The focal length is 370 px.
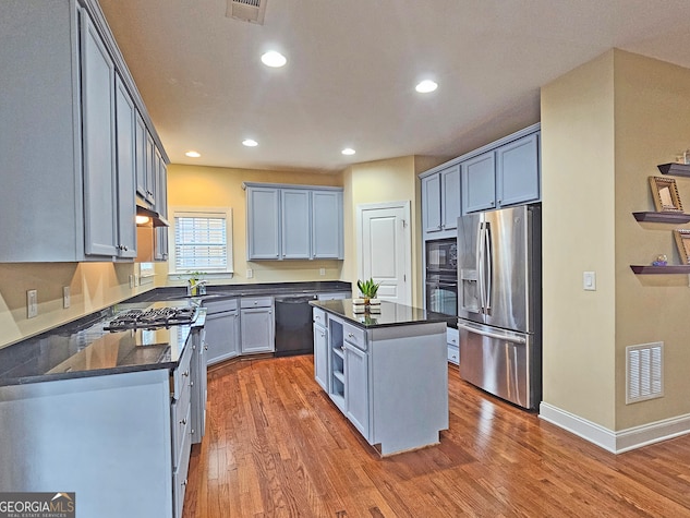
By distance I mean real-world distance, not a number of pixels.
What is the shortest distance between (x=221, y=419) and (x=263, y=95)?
2701 millimetres

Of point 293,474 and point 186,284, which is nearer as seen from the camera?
point 293,474

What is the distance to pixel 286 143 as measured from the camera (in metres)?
4.31

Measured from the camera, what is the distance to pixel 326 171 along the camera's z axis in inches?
229

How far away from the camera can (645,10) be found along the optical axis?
2.05 metres

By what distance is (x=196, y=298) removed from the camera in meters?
4.34

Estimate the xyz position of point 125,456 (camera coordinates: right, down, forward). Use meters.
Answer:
(-0.89, 0.80, 1.50)

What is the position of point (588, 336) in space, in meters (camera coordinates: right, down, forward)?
(1.74, 0.55, 2.64)

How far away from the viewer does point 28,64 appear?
1.42 m

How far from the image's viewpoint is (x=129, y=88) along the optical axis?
2229 millimetres

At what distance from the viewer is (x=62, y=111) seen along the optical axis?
4.75 ft

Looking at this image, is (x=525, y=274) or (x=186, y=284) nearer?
(x=525, y=274)

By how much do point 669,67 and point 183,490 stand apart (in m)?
4.16

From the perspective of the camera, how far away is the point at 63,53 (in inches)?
56.7

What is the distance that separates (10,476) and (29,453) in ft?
0.31

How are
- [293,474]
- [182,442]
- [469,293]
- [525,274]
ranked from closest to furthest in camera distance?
[182,442], [293,474], [525,274], [469,293]

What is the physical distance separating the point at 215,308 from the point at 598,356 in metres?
3.91

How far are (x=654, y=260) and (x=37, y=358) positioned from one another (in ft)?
12.0

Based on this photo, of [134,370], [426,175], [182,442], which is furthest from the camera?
[426,175]

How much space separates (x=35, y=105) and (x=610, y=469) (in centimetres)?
349

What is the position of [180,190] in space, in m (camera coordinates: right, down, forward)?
(-2.30, -0.96, 5.18)

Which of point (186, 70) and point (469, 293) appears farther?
point (469, 293)

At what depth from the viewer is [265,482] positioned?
7.23ft
